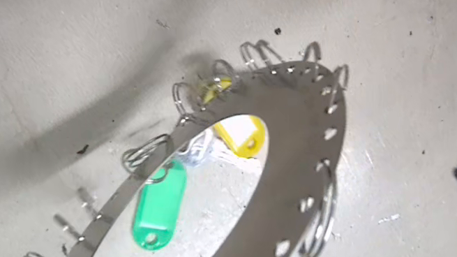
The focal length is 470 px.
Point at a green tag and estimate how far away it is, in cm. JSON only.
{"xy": [162, 195], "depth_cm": 24.8}
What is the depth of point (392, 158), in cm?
29.7
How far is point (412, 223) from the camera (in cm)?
30.8
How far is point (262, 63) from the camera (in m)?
0.263
